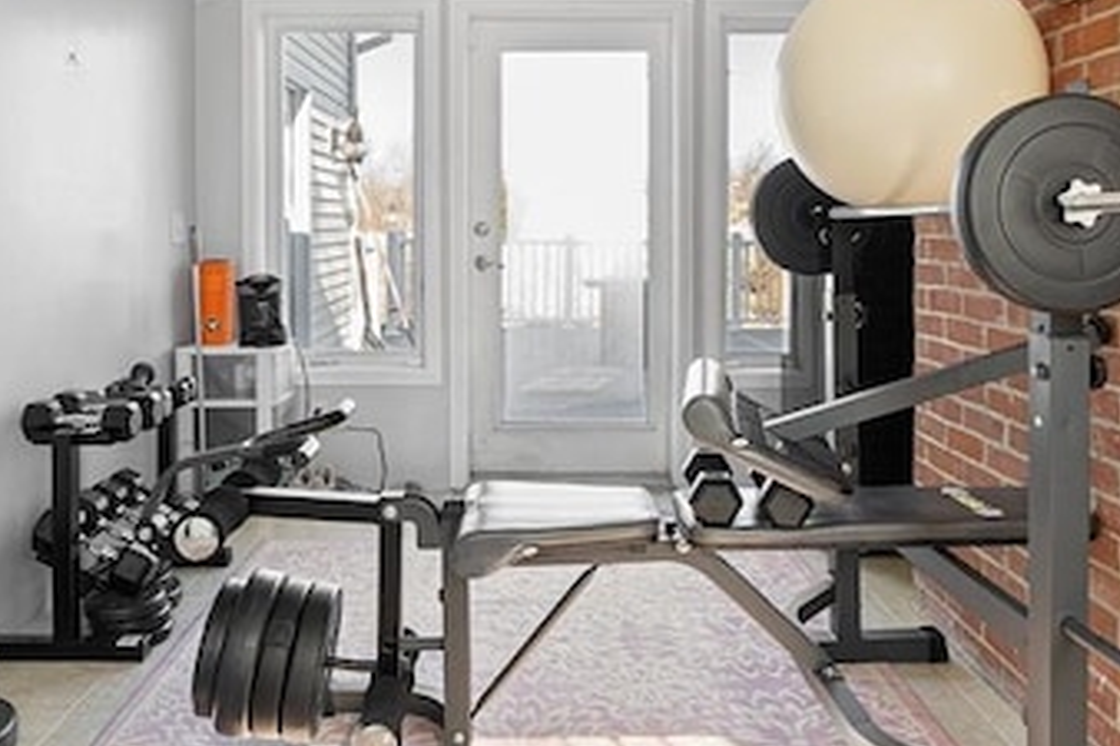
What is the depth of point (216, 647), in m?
2.438
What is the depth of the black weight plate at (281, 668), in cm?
241.0
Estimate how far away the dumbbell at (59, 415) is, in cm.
326.2
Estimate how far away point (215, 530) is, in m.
2.545
